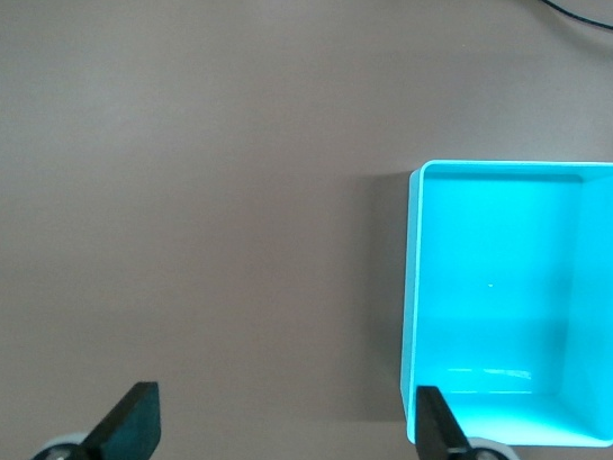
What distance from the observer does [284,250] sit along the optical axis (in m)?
0.57

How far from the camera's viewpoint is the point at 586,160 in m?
0.54

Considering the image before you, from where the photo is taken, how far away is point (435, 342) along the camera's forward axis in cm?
57.6

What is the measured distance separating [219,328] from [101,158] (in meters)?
0.27

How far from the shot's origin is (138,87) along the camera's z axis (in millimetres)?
544

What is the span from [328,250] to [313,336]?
4.70 inches

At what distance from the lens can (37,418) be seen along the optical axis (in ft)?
2.00

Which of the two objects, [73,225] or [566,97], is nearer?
[566,97]

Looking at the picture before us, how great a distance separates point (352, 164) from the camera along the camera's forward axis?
21.59 inches

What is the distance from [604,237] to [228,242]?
0.46m

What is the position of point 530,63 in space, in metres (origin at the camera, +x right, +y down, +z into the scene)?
(0.275, -0.204, 0.524)

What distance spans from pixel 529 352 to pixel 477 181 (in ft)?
0.80

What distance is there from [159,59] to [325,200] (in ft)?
0.88

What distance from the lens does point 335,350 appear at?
0.58m

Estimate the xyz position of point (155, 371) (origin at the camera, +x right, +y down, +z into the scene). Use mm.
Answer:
(-205, 193, 594)

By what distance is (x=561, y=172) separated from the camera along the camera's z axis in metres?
0.52

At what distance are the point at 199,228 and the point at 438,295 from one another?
323mm

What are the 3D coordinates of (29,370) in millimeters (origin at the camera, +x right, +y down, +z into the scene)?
(-378, 193, 599)

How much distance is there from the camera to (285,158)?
55.0cm

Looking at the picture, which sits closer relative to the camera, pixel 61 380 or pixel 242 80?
pixel 242 80

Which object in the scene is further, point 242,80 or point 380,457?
point 380,457
